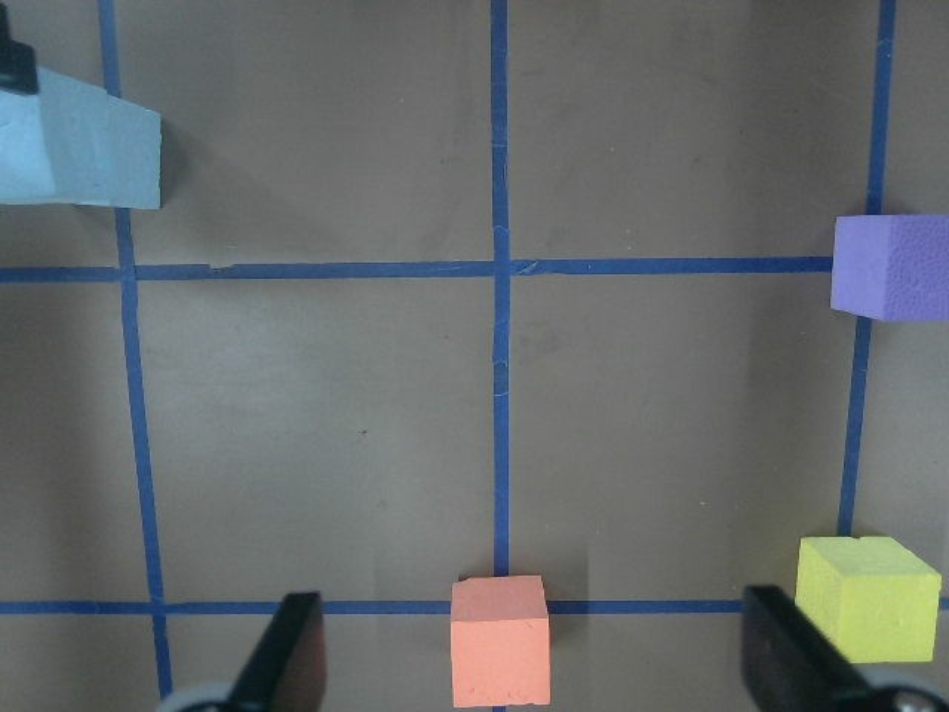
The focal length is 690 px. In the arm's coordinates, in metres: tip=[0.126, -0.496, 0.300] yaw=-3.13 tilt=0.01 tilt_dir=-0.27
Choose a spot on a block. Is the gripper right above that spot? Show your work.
Block: pixel (498, 614)
Spot straight below the gripper: (503, 393)
Offset right in the image ≈ -0.006 m
Offset up in the image ≈ -0.134 m
Image right, in the arm's axes = (cos(yaw), sin(yaw)) = (cos(-3.13), sin(-3.13)) = (-1.000, -0.012)
Image up, in the arm's axes = (-sin(yaw), cos(yaw)) = (0.012, -1.000)
Move = offset right * image right + offset up * image up = -0.006 * (-1.000, -0.012) + (-0.134) * (0.012, -1.000) = (0.004, 0.134) m
New position = tip + move = (0.126, -0.496) + (0.004, 0.134) = (0.130, -0.362) m
Distance to move = sqrt(0.004^2 + 0.134^2) = 0.134 m
Lined up (within 0.02 m)? 0.134 >= 0.02, so no
